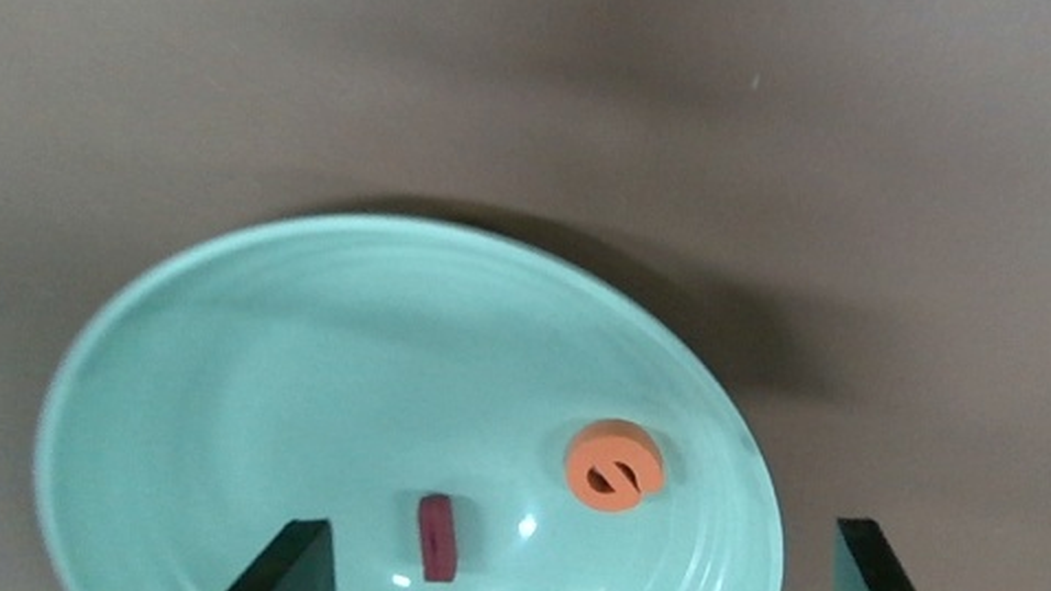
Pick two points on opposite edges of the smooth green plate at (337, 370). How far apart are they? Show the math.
Actual span ~ 18.7 cm
Edges: (38, 474), (768, 474)
Span in the image = 768 - 38 = 730 px
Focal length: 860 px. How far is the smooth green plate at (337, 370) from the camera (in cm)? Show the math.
Distance from the camera = focal length * actual span / span in the image = 860 * 18.7 / 730 = 22.0 cm
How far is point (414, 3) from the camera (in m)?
0.196
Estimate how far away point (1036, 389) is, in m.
0.227
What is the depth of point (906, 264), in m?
0.215
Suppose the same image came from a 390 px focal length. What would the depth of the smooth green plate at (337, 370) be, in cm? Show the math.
Distance from the camera = focal length * actual span / span in the image = 390 * 18.7 / 730 = 10.0 cm
